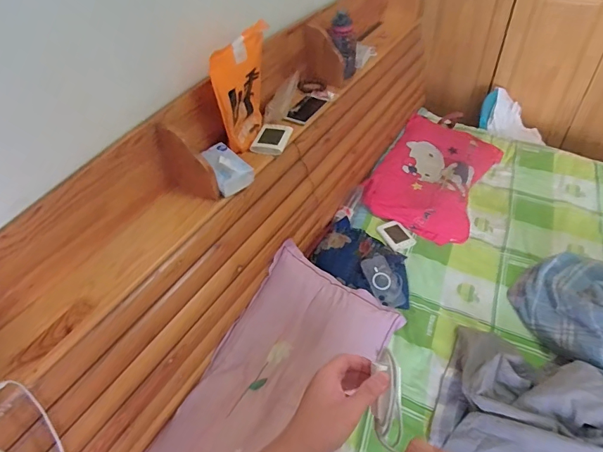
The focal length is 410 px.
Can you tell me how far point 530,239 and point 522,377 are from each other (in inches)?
21.61

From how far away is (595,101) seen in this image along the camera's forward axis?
1.817 metres

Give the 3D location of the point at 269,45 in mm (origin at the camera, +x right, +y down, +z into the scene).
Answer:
(-94, -525, 1194)

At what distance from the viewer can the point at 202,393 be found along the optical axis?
1012 mm

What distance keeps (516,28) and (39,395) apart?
7.038 feet

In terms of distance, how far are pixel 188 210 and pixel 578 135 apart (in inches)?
74.93

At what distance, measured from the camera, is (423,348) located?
1.131 meters

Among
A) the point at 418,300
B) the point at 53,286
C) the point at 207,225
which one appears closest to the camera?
the point at 53,286

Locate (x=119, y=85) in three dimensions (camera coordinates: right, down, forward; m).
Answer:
(-0.431, -0.332, 0.971)

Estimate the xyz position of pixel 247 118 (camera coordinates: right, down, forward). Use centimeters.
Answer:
(-15.1, -30.0, 114.7)

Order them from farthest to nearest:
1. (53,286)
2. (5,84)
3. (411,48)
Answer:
1. (411,48)
2. (53,286)
3. (5,84)

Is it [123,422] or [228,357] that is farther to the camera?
[228,357]

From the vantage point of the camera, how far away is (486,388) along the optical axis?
943 mm

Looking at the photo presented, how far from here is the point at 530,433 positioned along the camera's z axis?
891 millimetres

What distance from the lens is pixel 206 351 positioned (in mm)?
1051

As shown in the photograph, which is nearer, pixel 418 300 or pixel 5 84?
pixel 5 84

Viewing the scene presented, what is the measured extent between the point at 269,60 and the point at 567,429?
118.7cm

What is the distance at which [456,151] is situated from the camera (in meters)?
1.655

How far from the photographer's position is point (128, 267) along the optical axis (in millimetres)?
878

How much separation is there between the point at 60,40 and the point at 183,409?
83.0 centimetres

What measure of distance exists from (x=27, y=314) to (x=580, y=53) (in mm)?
2203

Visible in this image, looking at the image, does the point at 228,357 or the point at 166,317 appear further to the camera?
the point at 228,357

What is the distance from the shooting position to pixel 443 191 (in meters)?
1.531
